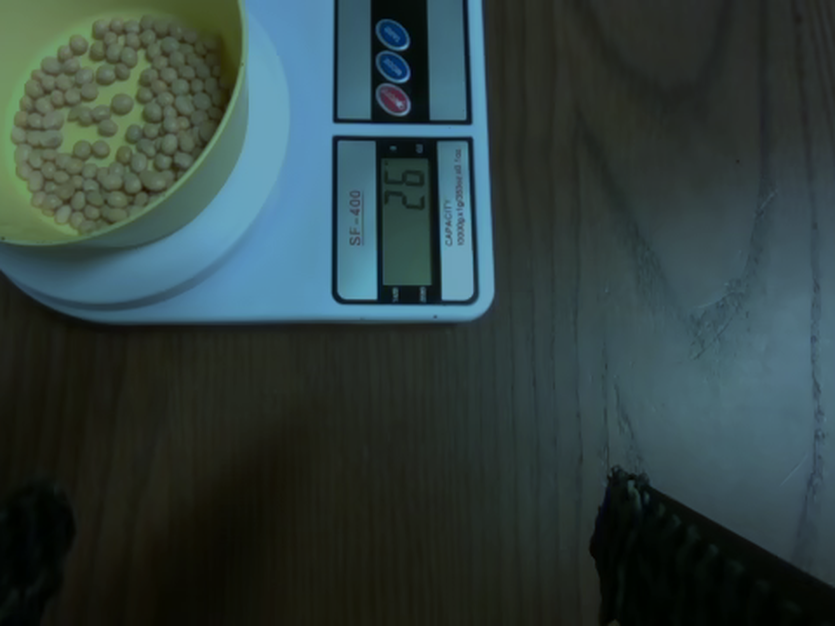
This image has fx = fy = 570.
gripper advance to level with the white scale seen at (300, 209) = 5.7 in.
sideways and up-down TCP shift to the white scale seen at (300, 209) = 0.5 in to the left, 0.5 in up.
